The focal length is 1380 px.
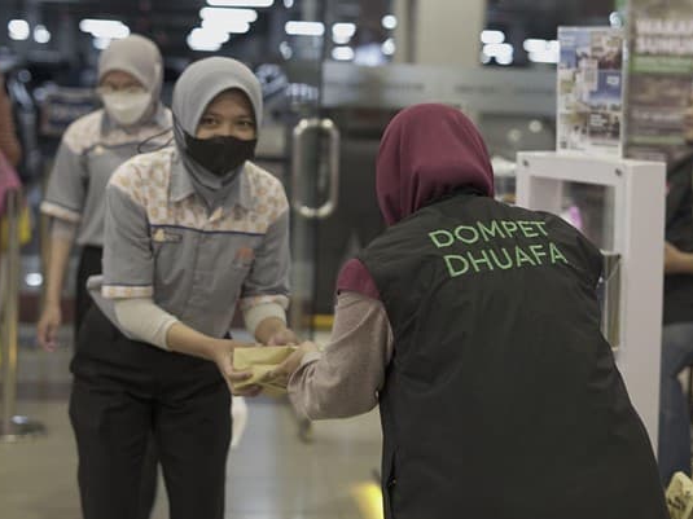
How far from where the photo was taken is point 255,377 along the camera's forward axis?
2.92 m

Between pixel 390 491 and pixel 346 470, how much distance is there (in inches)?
130

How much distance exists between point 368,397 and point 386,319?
17 centimetres

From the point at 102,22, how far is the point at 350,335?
21.3 feet

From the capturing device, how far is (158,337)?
3164 millimetres

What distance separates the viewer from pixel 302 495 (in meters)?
5.35

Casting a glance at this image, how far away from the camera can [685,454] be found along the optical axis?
501cm

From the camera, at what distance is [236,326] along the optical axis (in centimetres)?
676

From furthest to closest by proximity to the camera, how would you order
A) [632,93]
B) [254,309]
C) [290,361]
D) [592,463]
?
1. [632,93]
2. [254,309]
3. [290,361]
4. [592,463]

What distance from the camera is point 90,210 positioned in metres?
4.60

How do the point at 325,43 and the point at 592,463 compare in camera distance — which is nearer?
the point at 592,463

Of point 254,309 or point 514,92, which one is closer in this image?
point 254,309

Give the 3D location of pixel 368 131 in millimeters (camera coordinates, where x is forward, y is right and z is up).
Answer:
(7708, 123, 718)

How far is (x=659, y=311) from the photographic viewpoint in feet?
12.0

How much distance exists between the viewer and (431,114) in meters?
2.52

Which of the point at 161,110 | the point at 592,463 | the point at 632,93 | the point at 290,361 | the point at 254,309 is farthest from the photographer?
the point at 632,93

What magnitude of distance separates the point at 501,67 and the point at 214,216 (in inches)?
191

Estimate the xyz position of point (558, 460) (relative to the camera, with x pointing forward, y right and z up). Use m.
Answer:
(2.35, 0.36, -0.34)

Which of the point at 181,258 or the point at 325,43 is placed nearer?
the point at 181,258

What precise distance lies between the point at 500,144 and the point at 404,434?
5588 millimetres

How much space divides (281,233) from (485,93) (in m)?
4.42

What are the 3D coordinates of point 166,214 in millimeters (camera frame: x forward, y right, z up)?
(3211, -421, 106)

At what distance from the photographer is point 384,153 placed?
255cm
